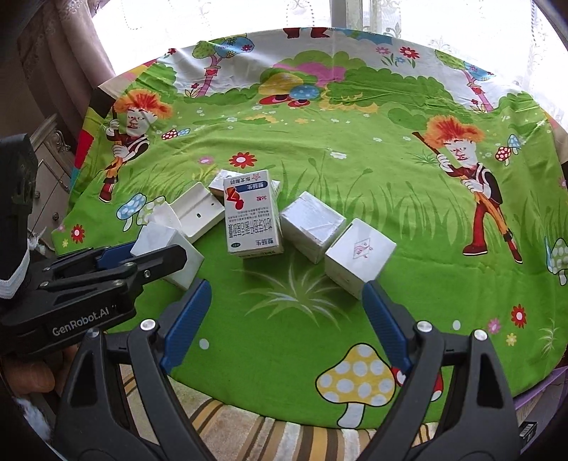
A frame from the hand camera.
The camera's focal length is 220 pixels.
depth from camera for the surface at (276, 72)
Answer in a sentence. The estimated depth of the surface at (276, 72) from the camera is 14.4 inches.
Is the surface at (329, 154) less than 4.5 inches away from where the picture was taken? No
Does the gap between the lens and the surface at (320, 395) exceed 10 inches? No
